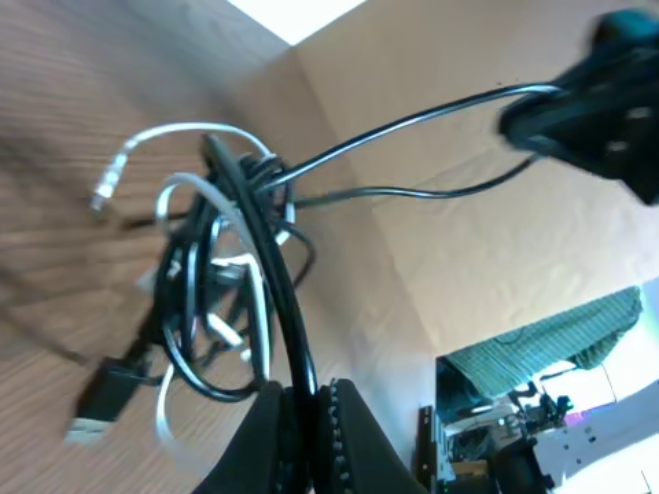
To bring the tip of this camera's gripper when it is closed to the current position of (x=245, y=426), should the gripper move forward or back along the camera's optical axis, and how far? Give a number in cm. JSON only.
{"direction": "back", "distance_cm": 2.5}

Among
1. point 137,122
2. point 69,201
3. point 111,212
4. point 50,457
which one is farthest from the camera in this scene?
point 137,122

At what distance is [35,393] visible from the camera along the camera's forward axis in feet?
0.609

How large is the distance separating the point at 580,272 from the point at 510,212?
7.77 inches

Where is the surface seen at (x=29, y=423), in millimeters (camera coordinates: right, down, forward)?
(-125, 74, 179)

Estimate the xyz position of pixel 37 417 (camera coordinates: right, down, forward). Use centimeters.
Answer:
(-12.4, 7.3, 18.3)

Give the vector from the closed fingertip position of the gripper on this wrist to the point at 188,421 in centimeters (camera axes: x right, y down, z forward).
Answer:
(-7.9, 7.1, 16.7)

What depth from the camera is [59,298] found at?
0.706ft

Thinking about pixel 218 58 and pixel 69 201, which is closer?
pixel 69 201

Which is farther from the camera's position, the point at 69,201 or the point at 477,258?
the point at 477,258

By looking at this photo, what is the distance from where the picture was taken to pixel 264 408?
76 millimetres

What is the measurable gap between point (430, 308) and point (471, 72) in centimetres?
50.9

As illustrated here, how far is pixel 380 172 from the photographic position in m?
0.944

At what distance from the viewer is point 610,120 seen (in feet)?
0.776

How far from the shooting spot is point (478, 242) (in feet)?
3.194

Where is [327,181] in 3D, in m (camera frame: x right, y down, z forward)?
(-0.004, -0.115, 0.786)

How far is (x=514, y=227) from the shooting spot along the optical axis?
95.3 cm

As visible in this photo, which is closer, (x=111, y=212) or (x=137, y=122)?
(x=111, y=212)

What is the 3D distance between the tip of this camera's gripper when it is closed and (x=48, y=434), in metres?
0.153

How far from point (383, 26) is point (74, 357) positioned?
2.919 feet

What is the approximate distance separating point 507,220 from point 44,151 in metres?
0.885

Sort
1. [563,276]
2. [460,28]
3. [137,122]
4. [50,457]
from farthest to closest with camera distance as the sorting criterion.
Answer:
1. [563,276]
2. [460,28]
3. [137,122]
4. [50,457]

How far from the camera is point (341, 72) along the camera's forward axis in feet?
3.083

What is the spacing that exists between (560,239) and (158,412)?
2.992 ft

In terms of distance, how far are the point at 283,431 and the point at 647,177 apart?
25.9 centimetres

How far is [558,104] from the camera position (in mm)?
228

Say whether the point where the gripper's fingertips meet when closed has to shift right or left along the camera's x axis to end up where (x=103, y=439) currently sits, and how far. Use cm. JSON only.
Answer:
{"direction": "left", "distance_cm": 10.3}
